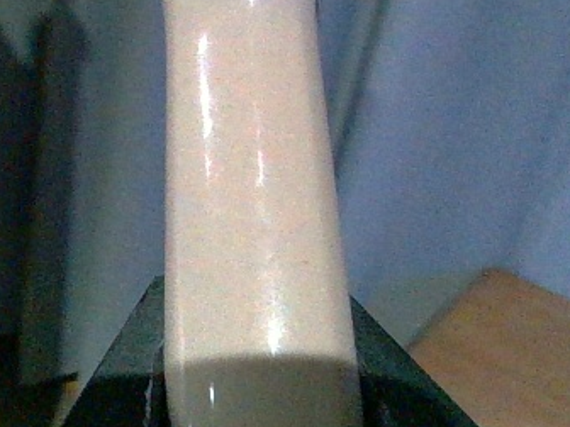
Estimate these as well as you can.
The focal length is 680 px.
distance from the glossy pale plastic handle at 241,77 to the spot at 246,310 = 31mm
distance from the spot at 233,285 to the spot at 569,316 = 689mm
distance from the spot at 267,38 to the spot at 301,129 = 14mm
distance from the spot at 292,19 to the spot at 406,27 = 524mm
